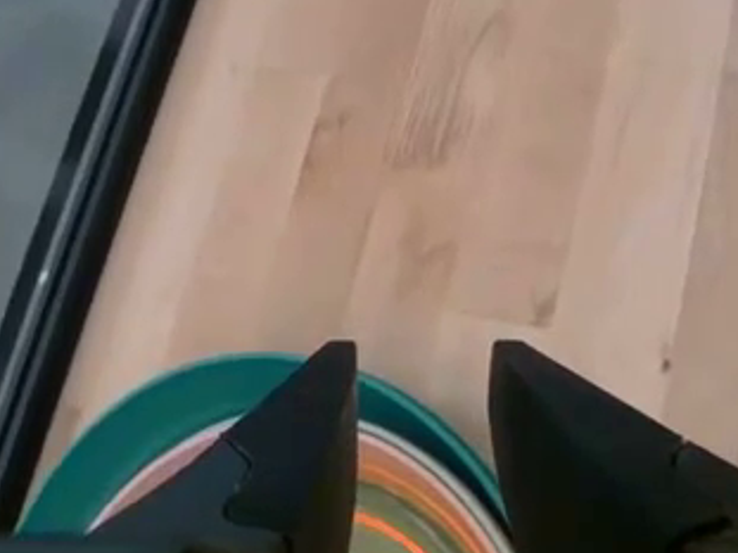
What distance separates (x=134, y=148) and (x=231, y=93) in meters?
0.07

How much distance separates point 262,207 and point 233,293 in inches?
1.82

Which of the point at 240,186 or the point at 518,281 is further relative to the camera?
the point at 240,186

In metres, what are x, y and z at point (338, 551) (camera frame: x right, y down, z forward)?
(-0.003, 0.030, 0.085)

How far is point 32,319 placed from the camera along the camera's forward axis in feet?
1.38

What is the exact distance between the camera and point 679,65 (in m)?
0.32

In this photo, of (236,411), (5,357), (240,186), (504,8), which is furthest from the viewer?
(5,357)

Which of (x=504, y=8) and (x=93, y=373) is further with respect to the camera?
(x=93, y=373)

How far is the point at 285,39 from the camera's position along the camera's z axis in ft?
1.38

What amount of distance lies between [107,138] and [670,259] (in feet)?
1.02

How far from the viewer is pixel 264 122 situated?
410mm

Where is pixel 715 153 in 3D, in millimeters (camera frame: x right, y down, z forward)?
(136, -49, 303)

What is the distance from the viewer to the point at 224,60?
0.44 metres

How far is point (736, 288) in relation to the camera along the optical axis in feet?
0.94

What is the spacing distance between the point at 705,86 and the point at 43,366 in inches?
13.88

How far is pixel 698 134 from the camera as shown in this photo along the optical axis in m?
0.31

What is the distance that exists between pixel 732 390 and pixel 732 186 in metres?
0.08

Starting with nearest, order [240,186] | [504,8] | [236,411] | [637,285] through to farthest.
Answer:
1. [637,285]
2. [236,411]
3. [504,8]
4. [240,186]

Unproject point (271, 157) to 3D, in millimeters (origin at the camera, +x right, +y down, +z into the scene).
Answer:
(-51, -62, 402)

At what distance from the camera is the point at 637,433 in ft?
0.26

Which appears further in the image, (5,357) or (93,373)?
(5,357)

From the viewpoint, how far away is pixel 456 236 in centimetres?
34.2

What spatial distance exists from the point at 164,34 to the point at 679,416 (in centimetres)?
35.0
